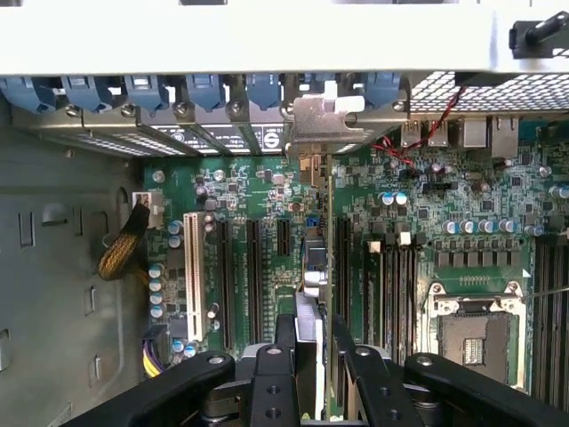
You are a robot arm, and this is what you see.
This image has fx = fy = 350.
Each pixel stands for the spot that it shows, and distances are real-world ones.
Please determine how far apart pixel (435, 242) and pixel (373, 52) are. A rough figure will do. 188 mm
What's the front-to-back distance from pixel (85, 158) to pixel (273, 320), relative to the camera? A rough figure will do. 66 mm
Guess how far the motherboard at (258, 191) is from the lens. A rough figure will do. 242 mm
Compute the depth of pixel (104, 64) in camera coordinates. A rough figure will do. 87 mm
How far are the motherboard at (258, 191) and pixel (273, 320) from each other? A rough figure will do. 92 mm
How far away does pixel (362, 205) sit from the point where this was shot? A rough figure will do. 244 mm
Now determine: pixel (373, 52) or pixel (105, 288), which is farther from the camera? pixel (105, 288)
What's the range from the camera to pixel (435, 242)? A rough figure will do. 246 mm
